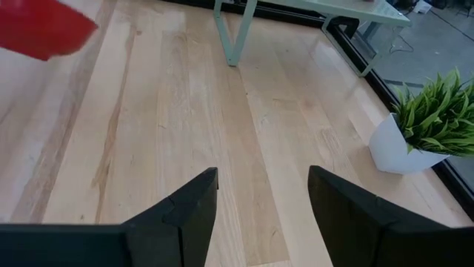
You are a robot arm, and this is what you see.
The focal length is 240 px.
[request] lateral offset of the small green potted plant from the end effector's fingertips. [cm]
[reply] Close to 21.6 cm right.
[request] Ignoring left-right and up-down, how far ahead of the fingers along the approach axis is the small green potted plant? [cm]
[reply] Close to 17.5 cm.
